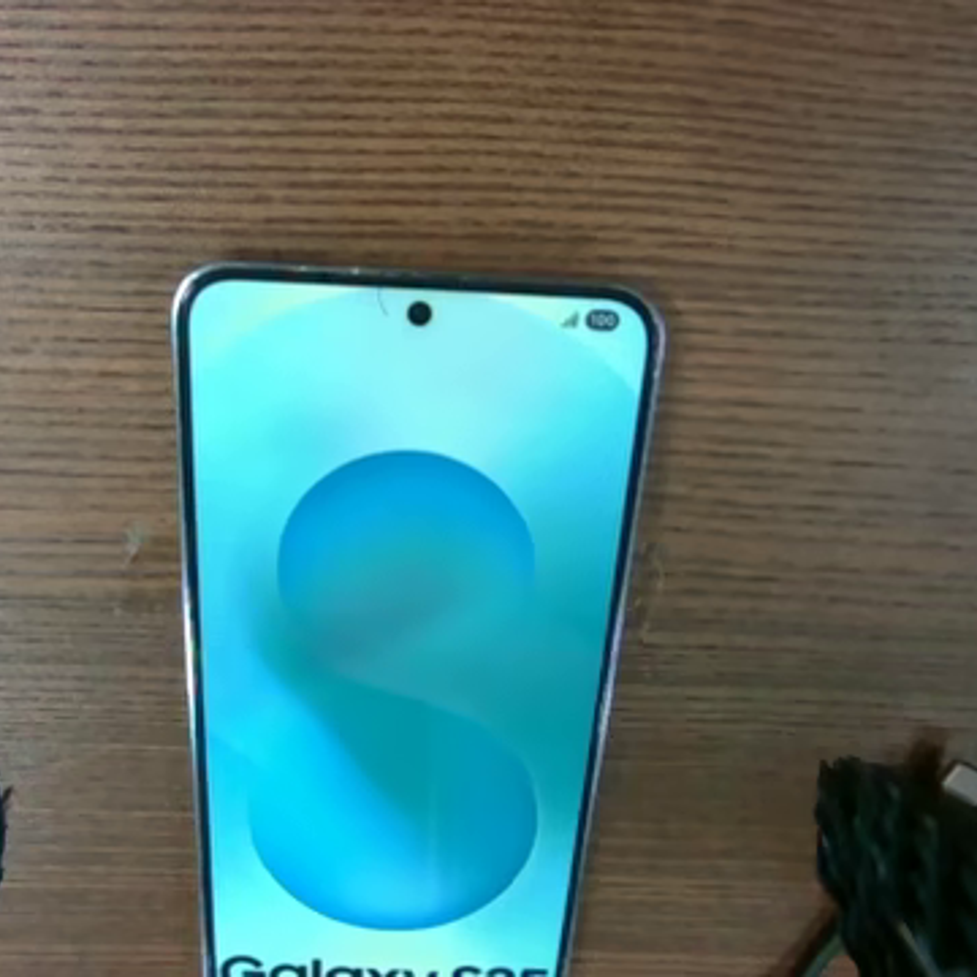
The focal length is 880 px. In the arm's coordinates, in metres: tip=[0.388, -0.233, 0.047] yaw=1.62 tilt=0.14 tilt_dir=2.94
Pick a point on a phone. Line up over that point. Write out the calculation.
Phone: pixel (424, 598)
Going straight down, the gripper lands at: (411, 603)
Gap right in the picture ~ 0.002 m
Gap up in the picture ~ 0.001 m
Picture right, in the arm's axes = (cos(yaw), sin(yaw)) = (cos(1.62), sin(1.62)) = (-0.049, 0.999)
Picture up, in the arm's axes = (-sin(yaw), cos(yaw)) = (-0.999, -0.049)
Move = gap right * picture right + gap up * picture up = 0.002 * (-0.049, 0.999) + 0.001 * (-0.999, -0.049) = (-0.001, 0.002) m
Goal = tip + move = (0.388, -0.233) + (-0.001, 0.002) = (0.387, -0.231) m
Distance to move = sqrt((-0.001)**2 + 0.002**2) = 0.002 m
Lined up before moving (within 0.02 m)? 0.002 < 0.02, so yes
